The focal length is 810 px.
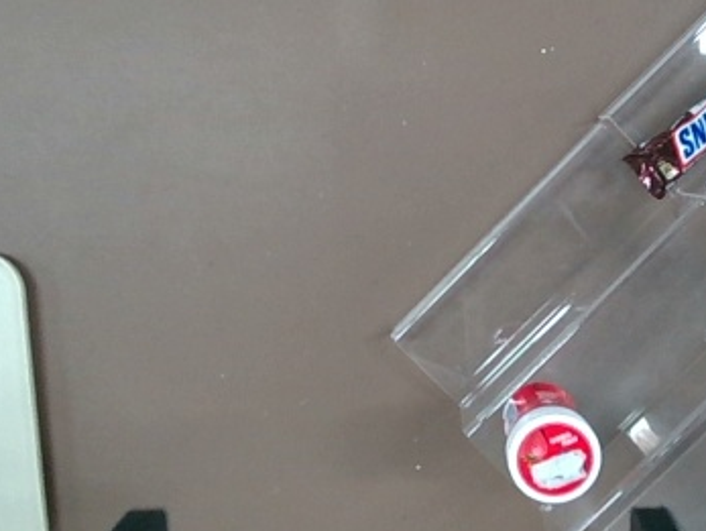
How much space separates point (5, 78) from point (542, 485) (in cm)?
48.0

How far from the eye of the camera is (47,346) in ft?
2.115

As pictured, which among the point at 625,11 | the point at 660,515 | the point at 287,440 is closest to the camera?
the point at 660,515

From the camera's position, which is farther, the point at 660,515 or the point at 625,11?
the point at 625,11

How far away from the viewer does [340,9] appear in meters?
0.595

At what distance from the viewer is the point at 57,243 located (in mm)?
635

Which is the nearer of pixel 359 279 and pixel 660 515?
pixel 660 515

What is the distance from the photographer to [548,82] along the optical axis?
585 mm

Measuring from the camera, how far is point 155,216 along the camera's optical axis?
2.052 ft

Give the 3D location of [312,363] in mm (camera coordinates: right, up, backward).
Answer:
(-30, -74, -625)

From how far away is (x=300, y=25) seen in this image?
1.965 ft

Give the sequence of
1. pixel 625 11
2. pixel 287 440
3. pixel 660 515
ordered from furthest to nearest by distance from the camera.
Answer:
pixel 287 440 > pixel 625 11 > pixel 660 515

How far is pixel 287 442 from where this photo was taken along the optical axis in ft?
2.079

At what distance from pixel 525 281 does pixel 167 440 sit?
0.298m

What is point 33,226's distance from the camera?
0.635 m

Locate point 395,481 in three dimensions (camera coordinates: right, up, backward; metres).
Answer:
(0.033, -0.166, -0.627)

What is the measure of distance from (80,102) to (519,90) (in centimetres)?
32.4

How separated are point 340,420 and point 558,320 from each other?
18.3 centimetres

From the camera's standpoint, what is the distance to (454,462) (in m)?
0.622

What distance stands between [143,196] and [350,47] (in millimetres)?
190

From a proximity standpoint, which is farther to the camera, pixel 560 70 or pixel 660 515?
pixel 560 70

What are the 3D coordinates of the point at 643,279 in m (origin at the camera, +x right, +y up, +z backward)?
(0.218, -0.011, -0.586)

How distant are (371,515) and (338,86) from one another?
1.078 ft
